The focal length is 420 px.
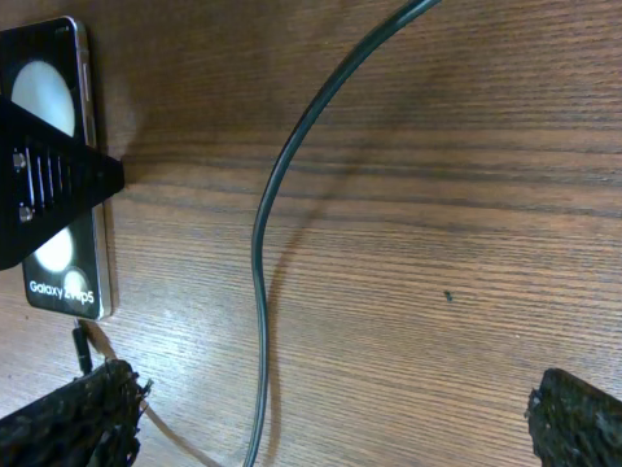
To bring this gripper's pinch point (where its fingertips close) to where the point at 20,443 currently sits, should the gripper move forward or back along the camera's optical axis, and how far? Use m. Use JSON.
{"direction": "back", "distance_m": 0.030}

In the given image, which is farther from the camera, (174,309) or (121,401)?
(174,309)

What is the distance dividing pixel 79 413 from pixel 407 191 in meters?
0.12

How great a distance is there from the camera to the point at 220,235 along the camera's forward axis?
20.6cm

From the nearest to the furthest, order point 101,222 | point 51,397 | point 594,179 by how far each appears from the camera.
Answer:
1. point 51,397
2. point 594,179
3. point 101,222

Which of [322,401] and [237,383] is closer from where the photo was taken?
[322,401]

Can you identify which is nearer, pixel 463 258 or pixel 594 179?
pixel 594 179

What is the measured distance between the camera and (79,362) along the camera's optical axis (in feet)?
0.86

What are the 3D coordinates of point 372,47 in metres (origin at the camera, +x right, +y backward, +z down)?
(0.023, -0.151, -0.068)

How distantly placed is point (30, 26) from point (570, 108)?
0.27 m

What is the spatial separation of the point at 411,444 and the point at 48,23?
0.28 m

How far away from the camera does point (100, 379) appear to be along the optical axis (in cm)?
8.5

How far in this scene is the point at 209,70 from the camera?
197 mm

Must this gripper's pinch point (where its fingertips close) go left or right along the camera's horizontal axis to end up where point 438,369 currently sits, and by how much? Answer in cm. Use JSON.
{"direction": "right", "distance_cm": 4.4}

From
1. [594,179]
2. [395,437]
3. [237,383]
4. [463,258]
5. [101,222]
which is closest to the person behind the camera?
[594,179]

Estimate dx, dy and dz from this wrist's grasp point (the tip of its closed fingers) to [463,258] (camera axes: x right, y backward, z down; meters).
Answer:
(0.051, -0.059, -0.025)

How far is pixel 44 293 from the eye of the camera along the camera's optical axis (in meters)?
0.27

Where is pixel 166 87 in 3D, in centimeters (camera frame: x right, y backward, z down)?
(-7.0, -21.0, -7.2)

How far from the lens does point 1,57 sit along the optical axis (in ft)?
0.83

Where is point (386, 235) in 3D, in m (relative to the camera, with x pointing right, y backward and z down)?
(0.031, -0.167, 0.001)

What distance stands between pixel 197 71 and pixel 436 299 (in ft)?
0.49

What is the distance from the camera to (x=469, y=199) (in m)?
0.15

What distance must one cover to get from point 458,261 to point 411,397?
61mm

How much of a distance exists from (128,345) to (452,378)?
18.2 centimetres

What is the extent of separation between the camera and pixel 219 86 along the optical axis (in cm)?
19.6

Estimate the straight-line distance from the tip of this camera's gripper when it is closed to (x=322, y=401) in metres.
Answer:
0.10

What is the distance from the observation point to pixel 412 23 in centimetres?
15.2
